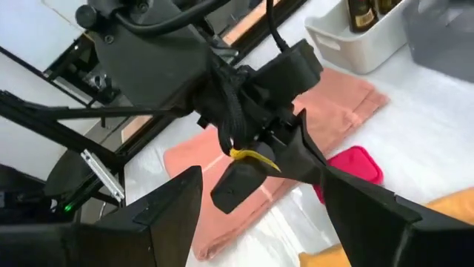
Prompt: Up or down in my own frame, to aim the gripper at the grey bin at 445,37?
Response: For pointing at the grey bin at 445,37, the required vertical shift in gripper coordinates is up.

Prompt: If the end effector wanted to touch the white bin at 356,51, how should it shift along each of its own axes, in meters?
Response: Move 0.160 meters right, 0.046 meters up and 0.282 meters forward.

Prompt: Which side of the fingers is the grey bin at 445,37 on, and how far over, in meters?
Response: 0.227 meters right or so.

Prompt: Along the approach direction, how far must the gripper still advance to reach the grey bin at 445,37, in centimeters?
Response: Around 20.6 centimeters forward.

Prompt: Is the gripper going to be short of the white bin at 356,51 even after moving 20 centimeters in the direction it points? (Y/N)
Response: Y

